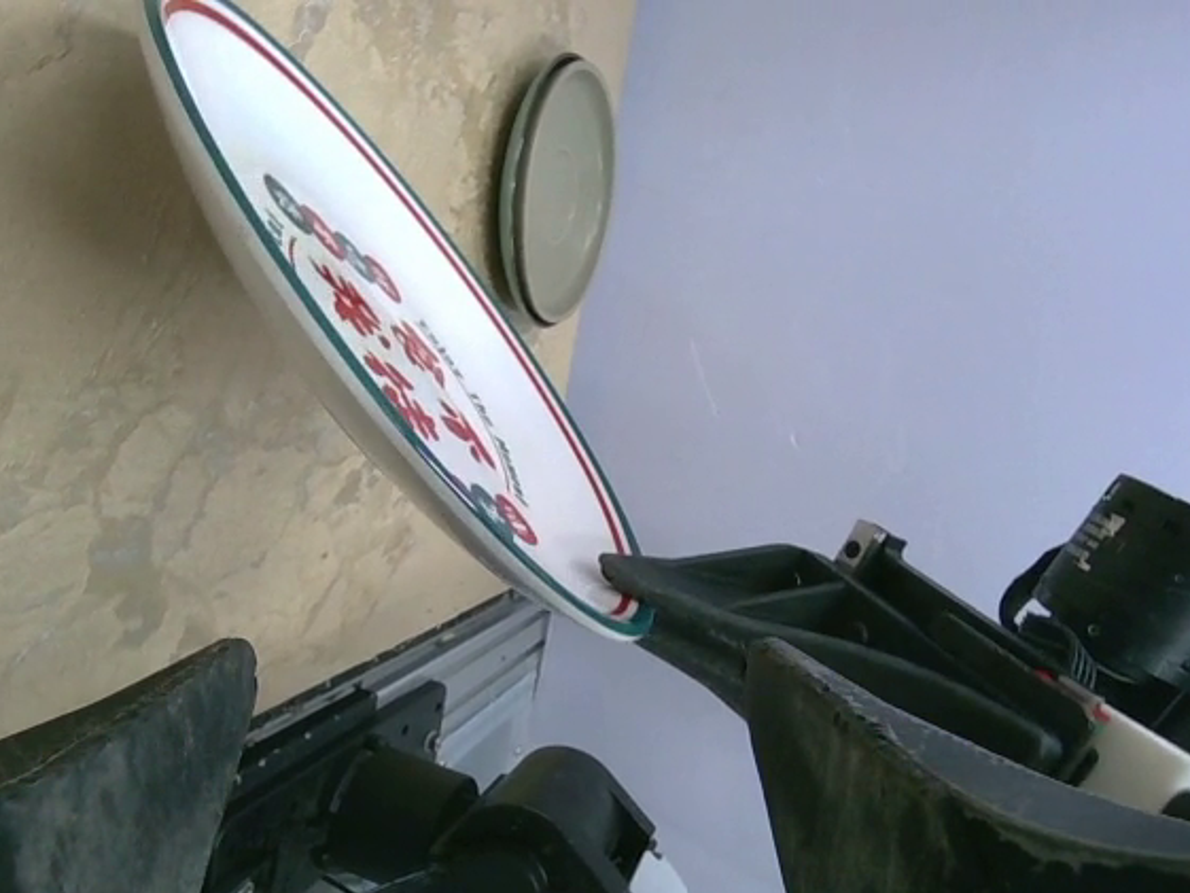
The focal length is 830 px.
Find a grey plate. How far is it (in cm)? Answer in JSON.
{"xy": [565, 168], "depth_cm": 48.4}
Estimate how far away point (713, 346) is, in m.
0.623
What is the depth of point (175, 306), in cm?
25.8
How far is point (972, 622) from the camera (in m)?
0.240
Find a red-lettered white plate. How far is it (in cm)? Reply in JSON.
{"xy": [410, 351], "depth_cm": 23.9}
